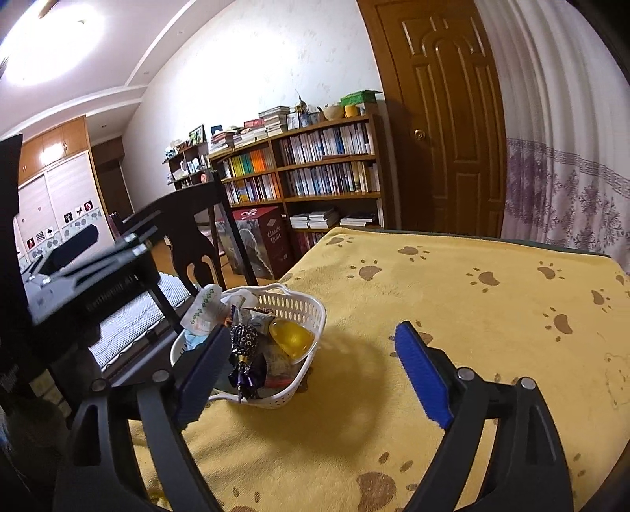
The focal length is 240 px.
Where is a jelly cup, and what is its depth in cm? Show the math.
Location: (291, 335)
Endpoints: (274, 319), (307, 352)
Apparent size = √((307 - 274)² + (352 - 319)²) = 47 px
Actual size ≈ 4.8 cm
Distance = focal length × actual size / apparent size = 240 × 4.8 / 47 = 24.5 cm
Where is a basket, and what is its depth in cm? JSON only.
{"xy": [291, 303], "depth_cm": 32.0}
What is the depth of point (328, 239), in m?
0.583
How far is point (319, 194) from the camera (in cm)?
179.9
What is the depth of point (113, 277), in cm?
7.9
